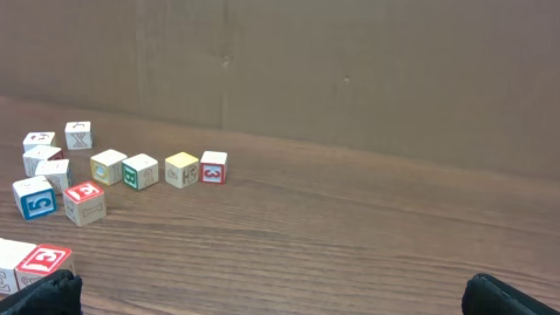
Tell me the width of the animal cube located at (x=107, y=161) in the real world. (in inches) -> approx. 1.5 in
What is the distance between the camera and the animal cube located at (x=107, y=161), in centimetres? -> approx. 44.7 cm
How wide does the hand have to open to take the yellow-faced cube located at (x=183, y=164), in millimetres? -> approx. 39 mm
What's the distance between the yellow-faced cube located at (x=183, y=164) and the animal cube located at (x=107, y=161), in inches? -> approx. 3.5 in
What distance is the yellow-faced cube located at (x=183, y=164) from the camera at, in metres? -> approx. 0.458 m
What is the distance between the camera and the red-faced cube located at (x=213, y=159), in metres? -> approx. 0.475 m
